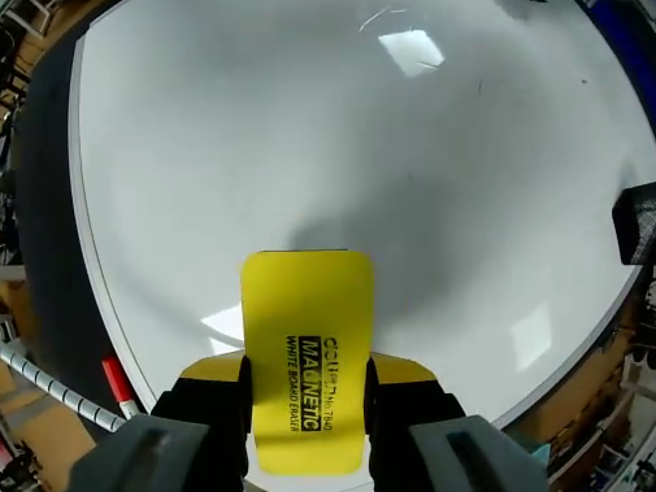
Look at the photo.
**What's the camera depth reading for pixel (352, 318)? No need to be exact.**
93 millimetres.

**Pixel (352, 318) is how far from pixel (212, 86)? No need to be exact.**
182 millimetres.

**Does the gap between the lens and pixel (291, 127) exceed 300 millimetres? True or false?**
False.

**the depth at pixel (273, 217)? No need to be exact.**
160 millimetres.

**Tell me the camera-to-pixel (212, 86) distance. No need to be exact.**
161 millimetres.

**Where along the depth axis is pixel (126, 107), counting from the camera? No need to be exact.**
158 millimetres.

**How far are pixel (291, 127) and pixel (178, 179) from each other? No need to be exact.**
82 millimetres.

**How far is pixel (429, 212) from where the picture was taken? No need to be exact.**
164 millimetres.

